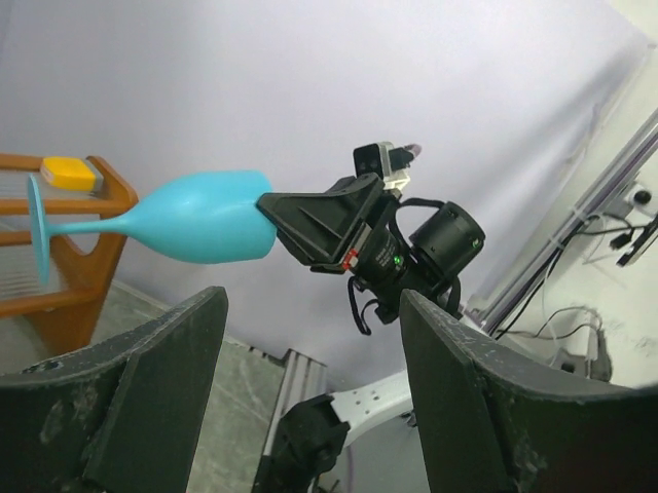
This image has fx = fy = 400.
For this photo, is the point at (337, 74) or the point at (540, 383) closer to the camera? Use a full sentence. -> When the point at (337, 74) and the point at (540, 383) are compared by distance to the camera, the closer is the point at (540, 383).
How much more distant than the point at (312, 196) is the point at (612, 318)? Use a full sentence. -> The point at (612, 318) is farther from the camera than the point at (312, 196) by 41.3cm.
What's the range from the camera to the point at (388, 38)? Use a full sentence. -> Along the camera's viewing axis, the point at (388, 38) is 66.1cm out.
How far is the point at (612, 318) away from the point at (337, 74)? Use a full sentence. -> In the real scene, the point at (612, 318) and the point at (337, 74) are separated by 68.6cm, point to point.
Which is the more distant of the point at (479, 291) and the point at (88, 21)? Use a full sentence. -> Of the two, the point at (479, 291) and the point at (88, 21), the farther is the point at (479, 291).
